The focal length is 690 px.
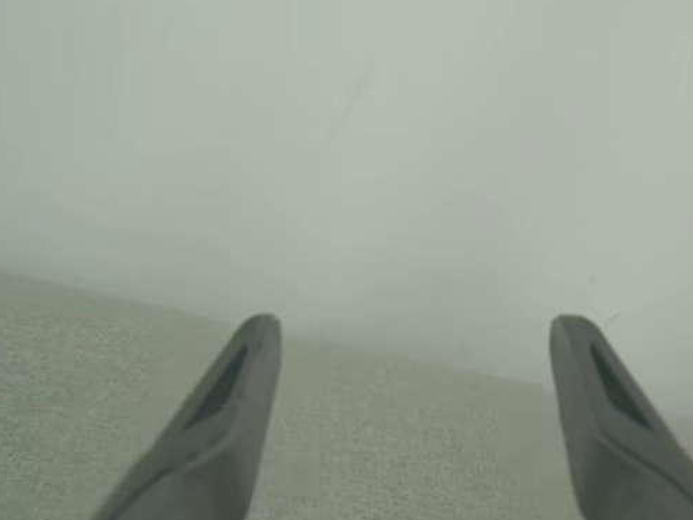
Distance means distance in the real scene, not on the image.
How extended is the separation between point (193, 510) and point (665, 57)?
493mm

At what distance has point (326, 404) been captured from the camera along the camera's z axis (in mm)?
337

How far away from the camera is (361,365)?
38.7 centimetres

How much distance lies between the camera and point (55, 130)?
19.20 inches

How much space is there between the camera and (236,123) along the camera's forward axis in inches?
19.14

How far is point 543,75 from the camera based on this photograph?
474mm

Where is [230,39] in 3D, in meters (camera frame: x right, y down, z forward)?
(-0.077, -0.147, 0.463)

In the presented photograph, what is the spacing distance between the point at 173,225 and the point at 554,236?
0.291m

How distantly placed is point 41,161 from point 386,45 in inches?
10.06

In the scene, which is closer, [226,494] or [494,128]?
[226,494]

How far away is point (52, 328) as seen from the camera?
13.48 inches

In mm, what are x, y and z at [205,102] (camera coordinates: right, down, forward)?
(-97, -109, 480)

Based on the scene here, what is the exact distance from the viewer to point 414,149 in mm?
495

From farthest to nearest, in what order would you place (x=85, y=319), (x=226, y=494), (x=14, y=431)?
(x=85, y=319) > (x=14, y=431) > (x=226, y=494)

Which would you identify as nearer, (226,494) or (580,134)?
(226,494)

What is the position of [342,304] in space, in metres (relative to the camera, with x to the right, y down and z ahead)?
(-0.003, 0.036, 0.549)

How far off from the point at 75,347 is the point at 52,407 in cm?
4.7

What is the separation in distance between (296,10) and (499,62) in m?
0.143

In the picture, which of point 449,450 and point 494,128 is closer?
point 449,450

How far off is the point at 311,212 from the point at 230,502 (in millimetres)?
436

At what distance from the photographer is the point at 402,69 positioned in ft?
1.544

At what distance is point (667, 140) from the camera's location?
494mm

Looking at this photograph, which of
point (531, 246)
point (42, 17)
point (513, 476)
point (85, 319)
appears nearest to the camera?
point (513, 476)
